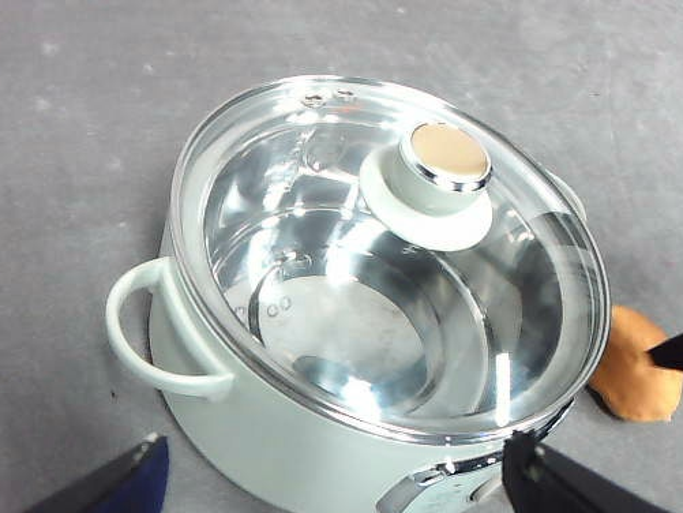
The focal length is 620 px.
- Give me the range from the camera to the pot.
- 0.293 metres
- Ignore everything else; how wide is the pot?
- 0.222 metres
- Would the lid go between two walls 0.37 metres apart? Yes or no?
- yes
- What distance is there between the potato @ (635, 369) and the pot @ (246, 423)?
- 0.303 metres
